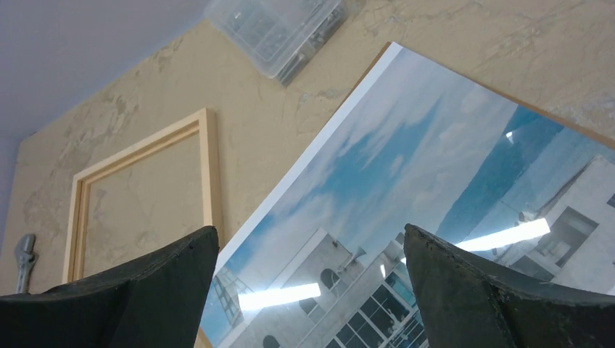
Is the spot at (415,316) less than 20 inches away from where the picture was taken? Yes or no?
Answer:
Yes.
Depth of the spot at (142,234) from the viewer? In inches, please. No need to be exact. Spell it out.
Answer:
Nineteen inches.
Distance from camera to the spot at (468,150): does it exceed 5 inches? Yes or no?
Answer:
Yes.
